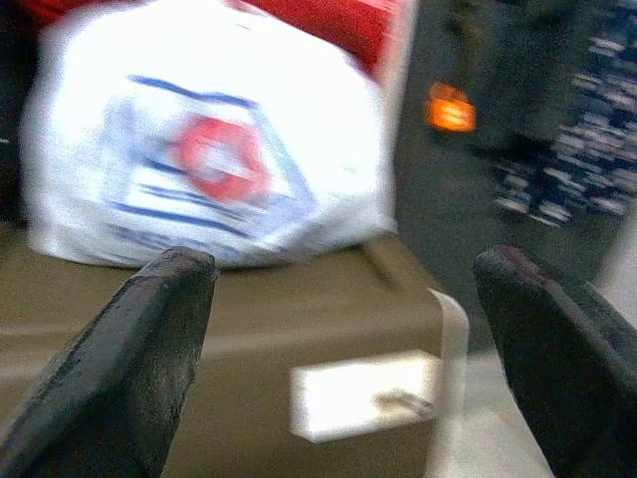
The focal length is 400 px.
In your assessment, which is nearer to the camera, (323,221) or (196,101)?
(196,101)

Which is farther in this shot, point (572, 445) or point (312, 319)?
point (312, 319)

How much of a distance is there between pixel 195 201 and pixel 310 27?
0.710 feet

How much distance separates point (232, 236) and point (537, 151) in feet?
2.488

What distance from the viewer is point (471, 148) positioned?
0.858m

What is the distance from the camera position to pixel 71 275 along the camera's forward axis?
1.095 ft

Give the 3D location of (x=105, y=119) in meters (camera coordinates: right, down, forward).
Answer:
(-0.166, -0.090, 0.310)

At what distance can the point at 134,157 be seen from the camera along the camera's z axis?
12.41 inches

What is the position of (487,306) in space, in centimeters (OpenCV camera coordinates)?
(4.0, 1.7, 9.5)

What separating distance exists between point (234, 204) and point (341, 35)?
222mm

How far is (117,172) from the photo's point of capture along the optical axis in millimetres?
317

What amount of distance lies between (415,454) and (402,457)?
0.012 meters

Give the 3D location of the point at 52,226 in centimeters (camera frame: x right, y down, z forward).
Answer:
(-22.6, -0.9, 33.9)

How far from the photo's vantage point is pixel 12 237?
362 millimetres

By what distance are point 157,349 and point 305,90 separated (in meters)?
0.331

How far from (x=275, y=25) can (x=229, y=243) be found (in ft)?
0.712

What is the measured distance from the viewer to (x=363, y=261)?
0.390 metres

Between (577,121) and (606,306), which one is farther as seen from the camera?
(577,121)

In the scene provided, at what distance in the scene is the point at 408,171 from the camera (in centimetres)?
83.9

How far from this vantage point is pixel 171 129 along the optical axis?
1.000ft

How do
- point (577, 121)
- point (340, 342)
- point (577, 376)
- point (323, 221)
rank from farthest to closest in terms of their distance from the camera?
point (577, 121) → point (323, 221) → point (340, 342) → point (577, 376)

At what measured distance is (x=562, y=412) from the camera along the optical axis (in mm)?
69

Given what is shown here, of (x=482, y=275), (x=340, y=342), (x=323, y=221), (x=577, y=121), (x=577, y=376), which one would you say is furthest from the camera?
(x=577, y=121)
